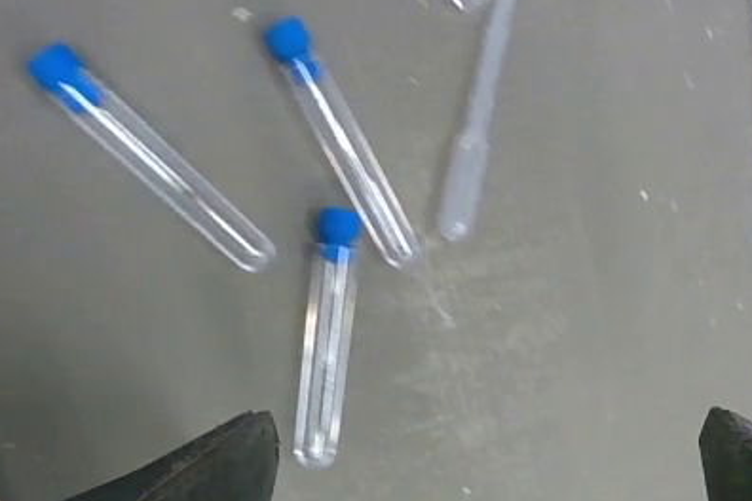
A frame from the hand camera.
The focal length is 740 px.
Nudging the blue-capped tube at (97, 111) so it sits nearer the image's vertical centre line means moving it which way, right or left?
right
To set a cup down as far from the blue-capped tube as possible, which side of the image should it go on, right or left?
right
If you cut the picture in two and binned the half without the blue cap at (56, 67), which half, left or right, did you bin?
right
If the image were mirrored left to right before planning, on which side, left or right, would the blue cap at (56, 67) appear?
right
